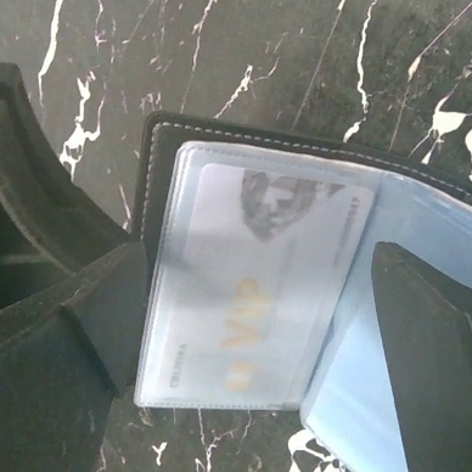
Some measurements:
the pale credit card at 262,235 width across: 6 cm
